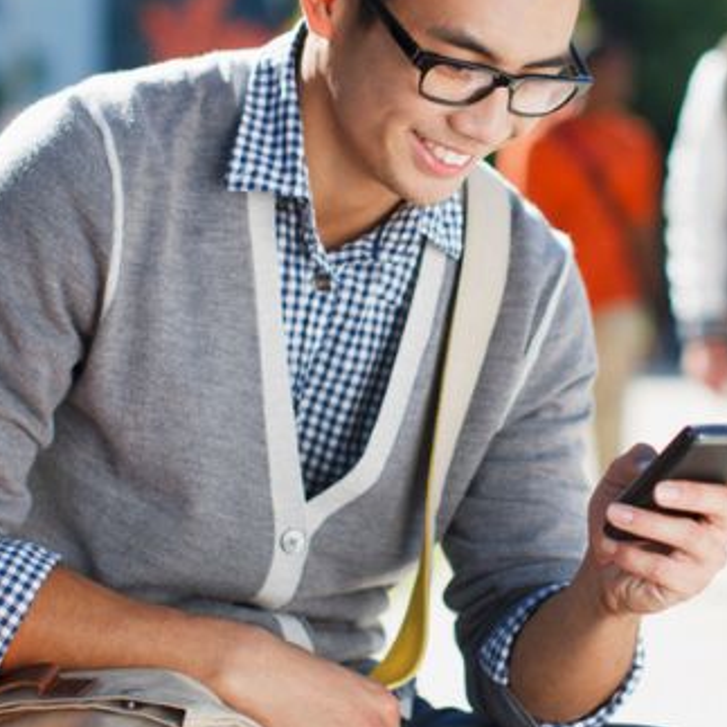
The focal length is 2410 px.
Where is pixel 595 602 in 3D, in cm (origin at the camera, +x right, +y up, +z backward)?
(27, -28, -278)

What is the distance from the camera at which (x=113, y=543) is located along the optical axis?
280 centimetres

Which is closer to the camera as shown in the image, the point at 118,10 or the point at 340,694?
the point at 340,694

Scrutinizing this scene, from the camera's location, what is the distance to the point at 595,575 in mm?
2775

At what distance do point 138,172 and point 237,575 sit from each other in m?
0.48

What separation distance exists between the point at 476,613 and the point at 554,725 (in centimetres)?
22

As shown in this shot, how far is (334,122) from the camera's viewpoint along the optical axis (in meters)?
2.96

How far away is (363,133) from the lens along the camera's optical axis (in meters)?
2.89

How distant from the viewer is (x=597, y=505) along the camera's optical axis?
9.15 feet

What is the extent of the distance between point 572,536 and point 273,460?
0.47 meters

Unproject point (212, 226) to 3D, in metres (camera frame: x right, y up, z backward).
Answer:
(-0.18, 0.16, -2.84)

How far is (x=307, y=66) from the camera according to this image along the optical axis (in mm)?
3007

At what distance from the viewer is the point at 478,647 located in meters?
2.99

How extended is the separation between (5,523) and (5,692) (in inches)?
7.3

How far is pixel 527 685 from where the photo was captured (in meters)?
2.90

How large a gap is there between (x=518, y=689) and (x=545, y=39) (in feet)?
2.57

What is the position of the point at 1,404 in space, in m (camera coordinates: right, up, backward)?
(-0.39, -0.04, -2.63)

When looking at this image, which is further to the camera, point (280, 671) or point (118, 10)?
point (118, 10)

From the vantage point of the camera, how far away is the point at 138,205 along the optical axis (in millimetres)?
2777

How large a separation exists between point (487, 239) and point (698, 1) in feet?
132
